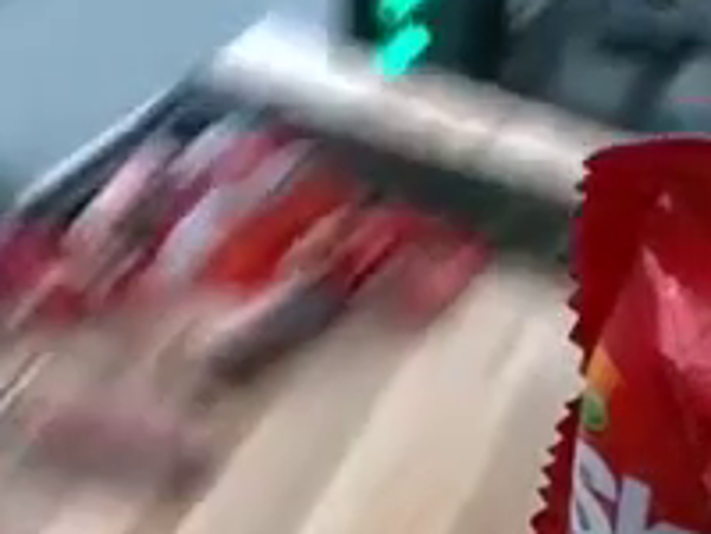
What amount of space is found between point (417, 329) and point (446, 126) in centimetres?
21.2

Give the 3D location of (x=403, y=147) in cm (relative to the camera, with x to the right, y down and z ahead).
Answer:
(3.3, -7.4, 75.8)

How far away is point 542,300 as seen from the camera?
0.660 m

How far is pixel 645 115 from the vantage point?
8.922 ft

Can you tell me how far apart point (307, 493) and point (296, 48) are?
0.424 meters

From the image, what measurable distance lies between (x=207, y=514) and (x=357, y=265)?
0.615 ft

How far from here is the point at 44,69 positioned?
2.721 meters

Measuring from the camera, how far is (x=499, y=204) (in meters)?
0.717

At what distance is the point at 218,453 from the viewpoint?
21.12 inches

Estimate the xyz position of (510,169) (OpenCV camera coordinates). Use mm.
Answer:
(100, -63, 755)

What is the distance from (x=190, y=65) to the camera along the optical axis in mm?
2831

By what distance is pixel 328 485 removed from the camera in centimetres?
52.6

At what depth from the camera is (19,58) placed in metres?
2.747

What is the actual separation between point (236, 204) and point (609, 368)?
547 mm

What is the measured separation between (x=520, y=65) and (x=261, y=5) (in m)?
0.753

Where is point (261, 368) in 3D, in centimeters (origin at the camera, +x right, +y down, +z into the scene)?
(-4.3, 5.0, 58.8)

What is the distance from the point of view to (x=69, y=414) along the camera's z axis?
1.723 ft

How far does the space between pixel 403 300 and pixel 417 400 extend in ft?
0.260
